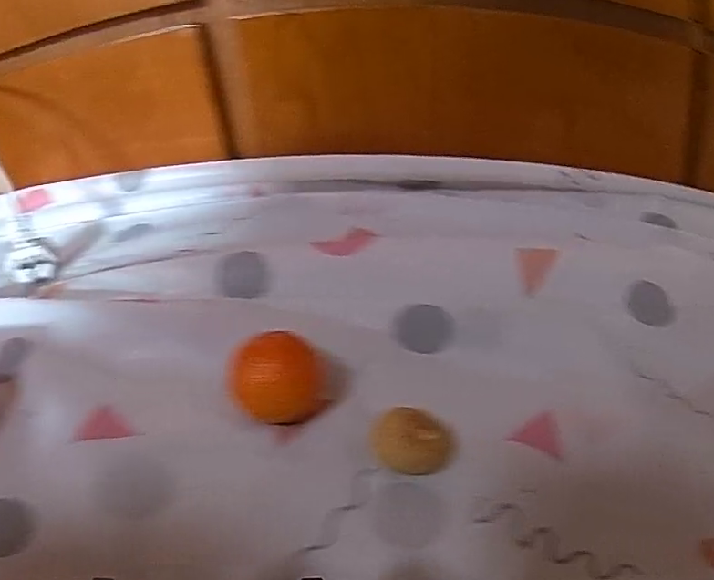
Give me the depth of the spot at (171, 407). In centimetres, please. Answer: About 23.3 cm from the camera.
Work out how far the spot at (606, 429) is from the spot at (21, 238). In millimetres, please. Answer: My estimate is 365 mm.
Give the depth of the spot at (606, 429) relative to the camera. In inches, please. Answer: The depth is 8.9 in.
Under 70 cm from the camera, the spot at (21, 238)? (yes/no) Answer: yes
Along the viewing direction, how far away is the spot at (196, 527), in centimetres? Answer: It's 18.0 cm away.
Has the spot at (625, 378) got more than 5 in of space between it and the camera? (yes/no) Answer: yes
